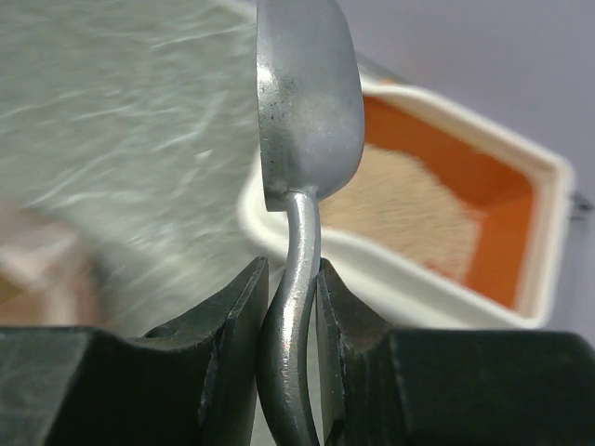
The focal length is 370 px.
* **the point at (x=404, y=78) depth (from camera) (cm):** 68.2
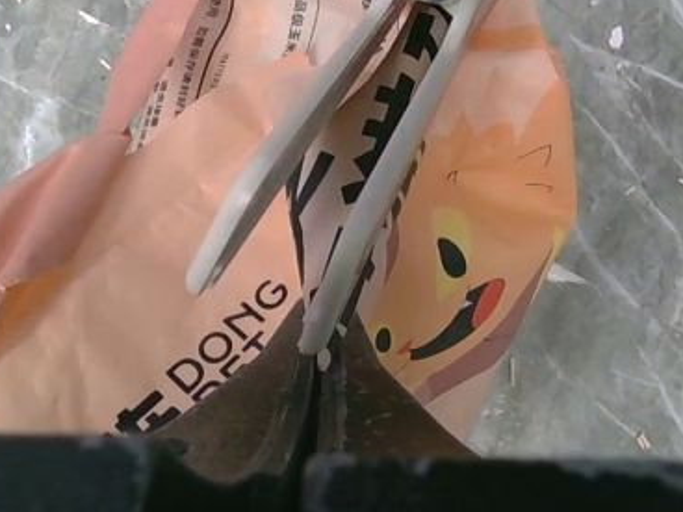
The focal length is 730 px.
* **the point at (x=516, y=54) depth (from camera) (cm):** 18.2
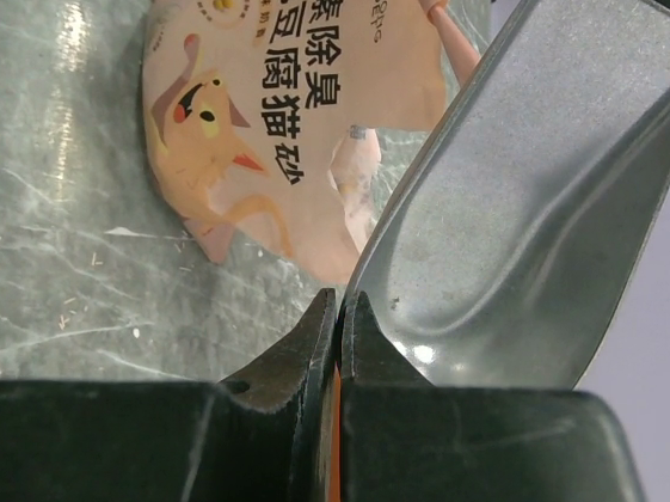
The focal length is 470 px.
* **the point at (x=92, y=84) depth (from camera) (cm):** 38.6
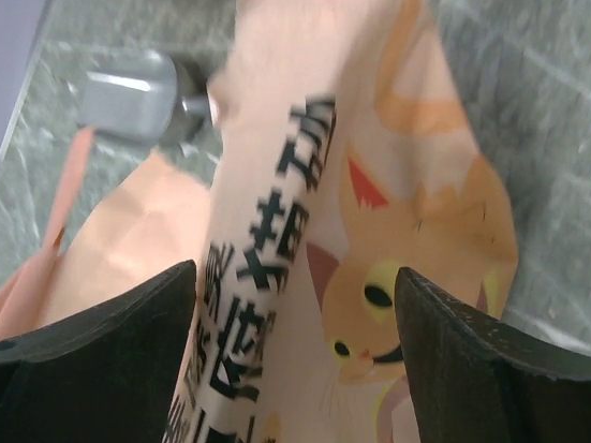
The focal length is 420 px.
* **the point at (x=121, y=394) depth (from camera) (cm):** 9.4
